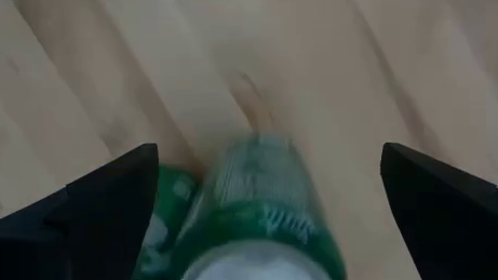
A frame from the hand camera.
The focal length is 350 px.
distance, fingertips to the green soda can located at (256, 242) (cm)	3
